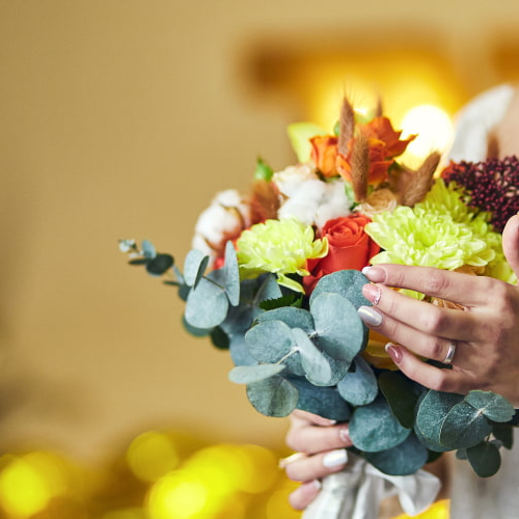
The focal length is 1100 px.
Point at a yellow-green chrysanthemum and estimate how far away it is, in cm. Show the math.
Position in the image: (427, 240)
Endpoints: (365, 228), (494, 252)
Size in pixels = √((494 − 365)² + (252 − 228)²) = 131 px
True size ≈ 8.7 cm
Distance from the camera = focal length × true size ÷ size in pixels = 1100 × 8.7 ÷ 131 = 73.1 cm
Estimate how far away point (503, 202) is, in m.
0.795
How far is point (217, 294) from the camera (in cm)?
77.6
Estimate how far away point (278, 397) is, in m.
0.731
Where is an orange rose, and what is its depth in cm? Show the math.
Position in the image: (342, 248)
Endpoints: (304, 289), (371, 220)
Size in pixels = √((371 − 304)² + (289 − 220)²) = 96 px
True size ≈ 6.5 cm
Distance from the camera = focal length × true size ÷ size in pixels = 1100 × 6.5 ÷ 96 = 74.5 cm
